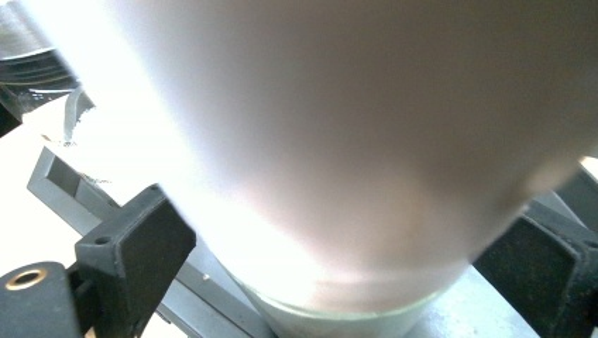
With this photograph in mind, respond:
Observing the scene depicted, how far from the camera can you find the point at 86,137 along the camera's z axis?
0.119 meters

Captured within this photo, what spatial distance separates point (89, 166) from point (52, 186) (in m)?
0.058

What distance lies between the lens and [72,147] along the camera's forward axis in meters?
0.121

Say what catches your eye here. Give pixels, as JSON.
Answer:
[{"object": "cup", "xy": [337, 141]}]

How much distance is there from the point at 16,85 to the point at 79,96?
18 millimetres

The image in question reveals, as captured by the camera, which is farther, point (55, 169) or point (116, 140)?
point (55, 169)

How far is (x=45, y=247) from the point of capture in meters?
0.281

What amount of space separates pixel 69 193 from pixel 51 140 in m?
0.061

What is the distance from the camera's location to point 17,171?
0.346 m

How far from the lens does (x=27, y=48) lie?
0.317 feet

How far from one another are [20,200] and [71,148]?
11.11 inches

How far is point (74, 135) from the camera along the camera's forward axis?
118 millimetres

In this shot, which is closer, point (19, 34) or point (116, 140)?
point (19, 34)

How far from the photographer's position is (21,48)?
0.316ft

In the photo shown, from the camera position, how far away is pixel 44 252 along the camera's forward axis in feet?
0.911

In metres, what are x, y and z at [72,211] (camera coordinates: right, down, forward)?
(-0.113, 0.022, 0.153)

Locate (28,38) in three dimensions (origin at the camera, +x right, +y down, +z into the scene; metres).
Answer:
(-0.084, -0.041, 0.095)
